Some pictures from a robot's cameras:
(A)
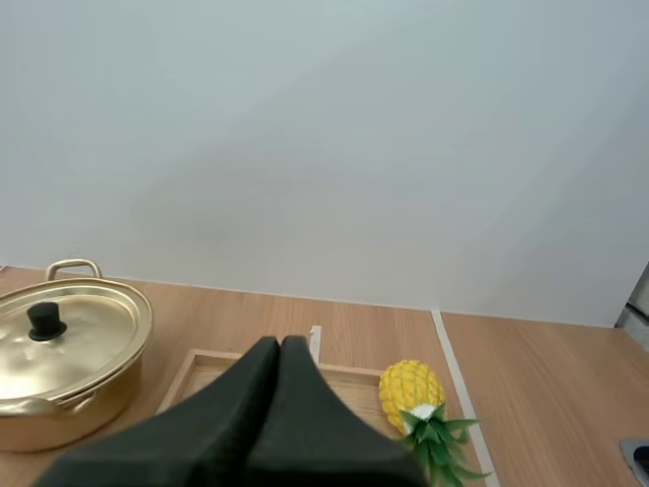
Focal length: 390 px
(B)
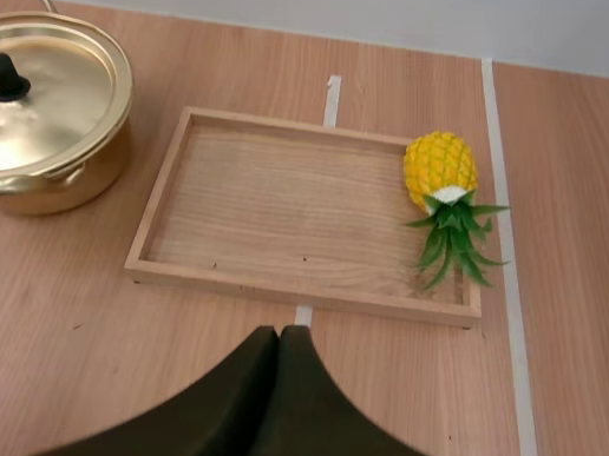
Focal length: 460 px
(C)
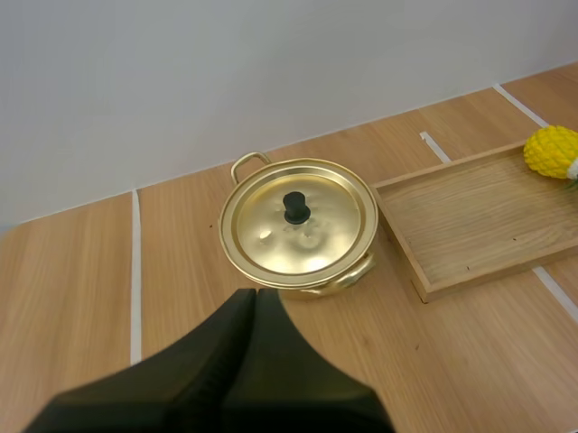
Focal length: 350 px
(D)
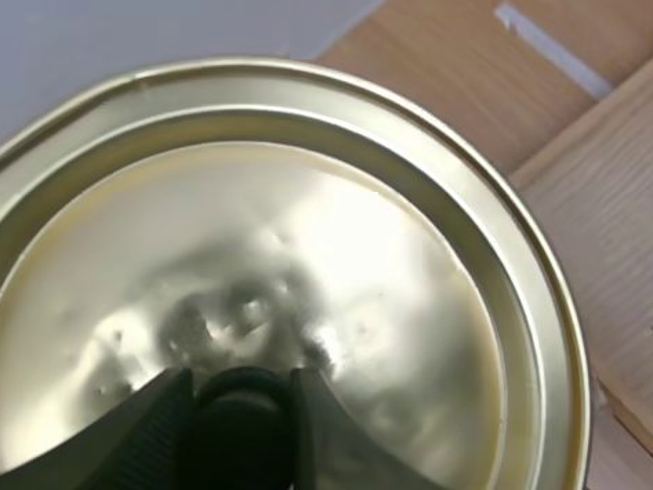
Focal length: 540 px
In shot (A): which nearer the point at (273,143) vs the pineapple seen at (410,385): The pineapple seen at (410,385)
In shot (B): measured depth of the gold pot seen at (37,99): 0.340 m
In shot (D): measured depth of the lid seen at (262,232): 0.150 m
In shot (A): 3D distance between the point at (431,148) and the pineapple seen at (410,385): 0.263 m
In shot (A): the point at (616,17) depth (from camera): 0.386 m
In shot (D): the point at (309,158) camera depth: 0.154 m
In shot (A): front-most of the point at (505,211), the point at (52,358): The point at (52,358)
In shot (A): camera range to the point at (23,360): 0.313 m
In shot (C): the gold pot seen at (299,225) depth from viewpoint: 0.362 m
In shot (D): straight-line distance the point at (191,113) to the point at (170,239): 0.035 m
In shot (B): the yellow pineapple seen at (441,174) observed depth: 0.338 m
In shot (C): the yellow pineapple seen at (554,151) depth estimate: 0.404 m
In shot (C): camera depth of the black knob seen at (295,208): 0.351 m
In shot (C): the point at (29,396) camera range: 0.366 m
